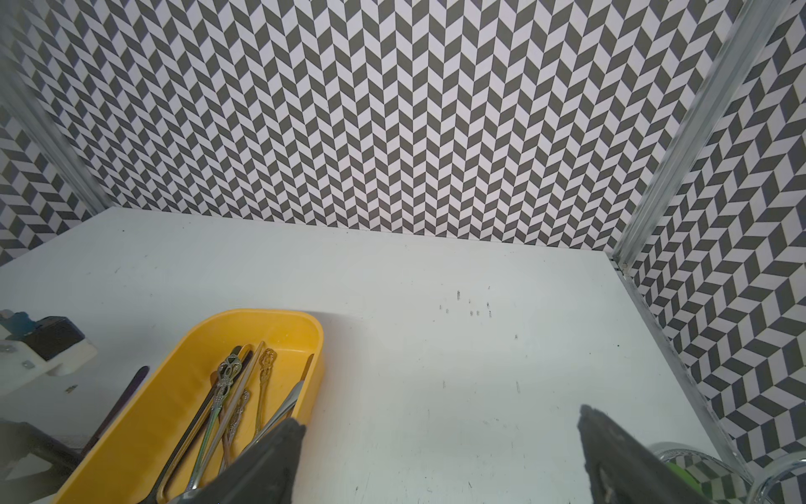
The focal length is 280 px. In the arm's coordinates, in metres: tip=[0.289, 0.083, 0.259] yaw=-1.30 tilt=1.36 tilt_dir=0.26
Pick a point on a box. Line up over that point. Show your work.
Box: at (278, 316)
Where the gripper would land: below the image
Offset right in the image ~ -0.176 m
Offset up in the image ~ 0.199 m
Image right, in the arm's axes = (cos(yaw), sin(yaw)) = (cos(-1.30), sin(-1.30)) = (0.267, -0.964)
Image up, in the arm's axes = (-sin(yaw), cos(yaw)) = (0.964, 0.267)
Move = offset right * image right + offset up * image up = -0.176 * (0.267, -0.964) + 0.199 * (0.964, 0.267) = (0.145, 0.223) m
Goal = tip + move = (0.289, 0.083) + (0.145, 0.223) = (0.434, 0.306) m
Distance to move = sqrt(0.145**2 + 0.223**2) = 0.266 m
Lined up to begin with (within 0.02 m)? 0.266 >= 0.02, so no
